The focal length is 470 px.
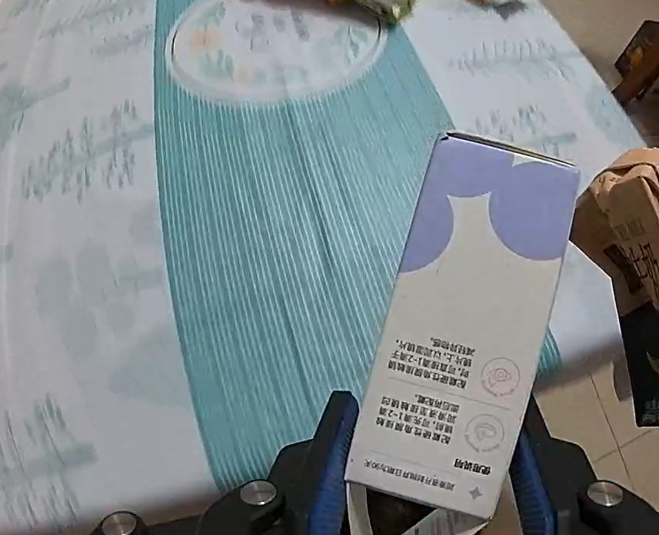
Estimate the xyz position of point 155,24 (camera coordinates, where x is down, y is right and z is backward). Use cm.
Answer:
(-22.9, -17.6, -39.1)

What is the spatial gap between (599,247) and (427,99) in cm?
23.7

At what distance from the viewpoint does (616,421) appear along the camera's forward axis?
2.739ft

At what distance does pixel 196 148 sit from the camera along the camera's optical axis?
0.328 metres

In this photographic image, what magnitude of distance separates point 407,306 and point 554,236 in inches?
1.37

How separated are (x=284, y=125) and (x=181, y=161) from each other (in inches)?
3.12

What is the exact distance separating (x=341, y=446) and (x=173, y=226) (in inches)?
9.48

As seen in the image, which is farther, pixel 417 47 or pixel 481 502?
pixel 417 47

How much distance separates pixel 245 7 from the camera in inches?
15.64

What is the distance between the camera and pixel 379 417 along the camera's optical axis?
95 millimetres

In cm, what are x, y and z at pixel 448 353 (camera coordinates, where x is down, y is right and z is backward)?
(1.8, 2.4, -9.4)

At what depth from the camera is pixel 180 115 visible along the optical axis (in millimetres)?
339

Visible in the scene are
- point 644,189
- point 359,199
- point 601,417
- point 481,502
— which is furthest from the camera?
point 601,417

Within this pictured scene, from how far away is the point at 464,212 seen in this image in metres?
0.097

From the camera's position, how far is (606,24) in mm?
1410

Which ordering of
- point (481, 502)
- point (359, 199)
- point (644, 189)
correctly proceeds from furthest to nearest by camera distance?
1. point (359, 199)
2. point (644, 189)
3. point (481, 502)

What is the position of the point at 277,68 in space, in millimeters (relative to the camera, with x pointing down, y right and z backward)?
(-159, -47, -361)

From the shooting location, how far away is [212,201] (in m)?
0.310

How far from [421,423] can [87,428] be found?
0.240 metres

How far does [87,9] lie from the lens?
1.345ft

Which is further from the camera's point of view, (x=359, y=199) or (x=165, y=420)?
(x=359, y=199)

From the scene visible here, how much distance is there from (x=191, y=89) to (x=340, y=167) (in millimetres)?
145

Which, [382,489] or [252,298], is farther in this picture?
[252,298]
